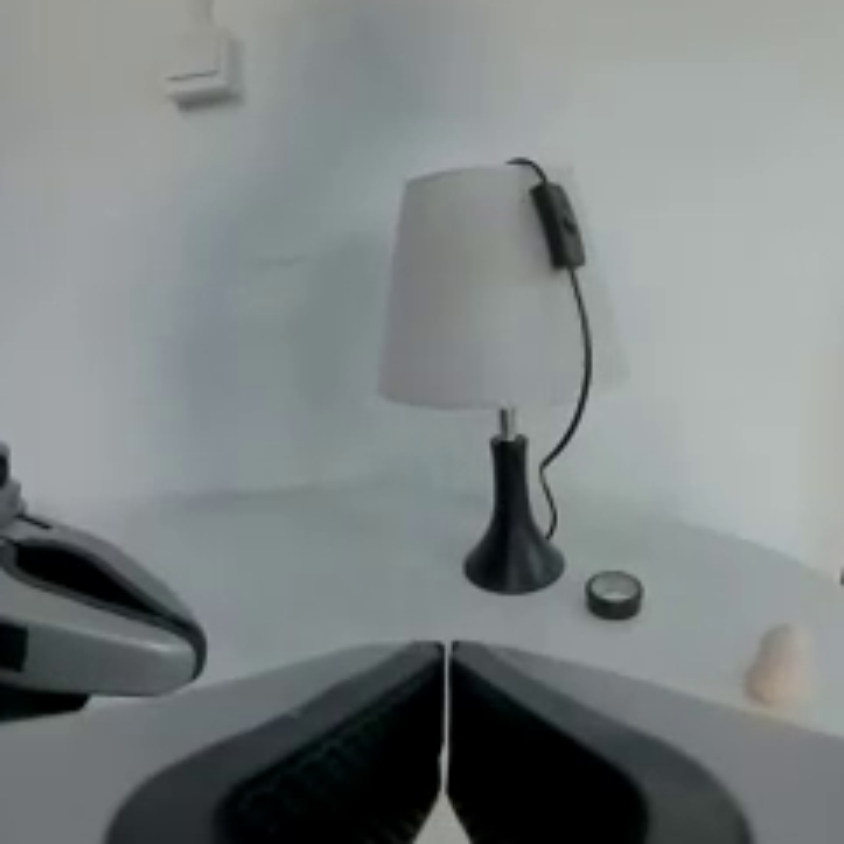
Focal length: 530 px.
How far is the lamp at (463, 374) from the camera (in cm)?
38.9
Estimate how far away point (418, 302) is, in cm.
37.9
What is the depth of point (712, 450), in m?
0.766
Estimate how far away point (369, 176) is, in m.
0.648
